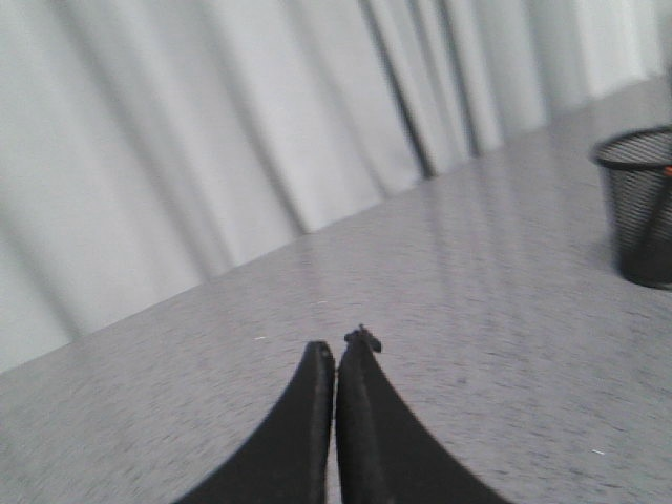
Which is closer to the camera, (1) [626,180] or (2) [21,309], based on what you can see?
(1) [626,180]

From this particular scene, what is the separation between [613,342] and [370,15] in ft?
1.782

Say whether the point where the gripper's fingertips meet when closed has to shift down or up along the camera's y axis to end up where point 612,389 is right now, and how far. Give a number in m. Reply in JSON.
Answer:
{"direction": "down", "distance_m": 0.058}

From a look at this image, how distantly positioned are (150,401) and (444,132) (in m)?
0.561

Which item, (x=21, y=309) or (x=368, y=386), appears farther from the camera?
(x=21, y=309)

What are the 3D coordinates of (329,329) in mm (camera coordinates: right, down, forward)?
(-7, 85, 451)

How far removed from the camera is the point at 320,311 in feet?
1.596

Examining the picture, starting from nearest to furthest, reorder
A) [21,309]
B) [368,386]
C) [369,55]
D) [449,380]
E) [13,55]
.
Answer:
[368,386] < [449,380] < [13,55] < [21,309] < [369,55]

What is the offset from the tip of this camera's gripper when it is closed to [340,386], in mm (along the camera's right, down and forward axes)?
(1, -4, -21)

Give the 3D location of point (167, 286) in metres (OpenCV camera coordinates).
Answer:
(-0.202, 0.066, 0.622)

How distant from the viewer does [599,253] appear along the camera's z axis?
0.447m

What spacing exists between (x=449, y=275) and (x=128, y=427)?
0.975 ft

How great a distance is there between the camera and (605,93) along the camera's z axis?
3.141 feet

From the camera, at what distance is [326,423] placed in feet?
0.262

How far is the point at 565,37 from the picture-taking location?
0.892m

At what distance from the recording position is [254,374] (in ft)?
1.365

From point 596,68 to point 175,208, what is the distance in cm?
77.4

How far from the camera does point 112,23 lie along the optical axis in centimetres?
55.8

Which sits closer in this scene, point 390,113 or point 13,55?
point 13,55

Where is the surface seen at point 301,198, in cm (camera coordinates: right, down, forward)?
(-4.7, -4.4, 70.0)

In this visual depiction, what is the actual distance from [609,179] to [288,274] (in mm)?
340

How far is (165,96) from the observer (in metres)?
0.586

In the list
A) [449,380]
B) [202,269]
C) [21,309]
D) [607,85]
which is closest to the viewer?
[449,380]

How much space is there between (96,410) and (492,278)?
0.353 meters

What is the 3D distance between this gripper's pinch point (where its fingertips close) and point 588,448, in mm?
213

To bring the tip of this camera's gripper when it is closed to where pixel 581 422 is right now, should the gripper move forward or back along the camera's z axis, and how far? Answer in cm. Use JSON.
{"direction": "forward", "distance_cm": 16.8}

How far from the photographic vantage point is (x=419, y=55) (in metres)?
0.740
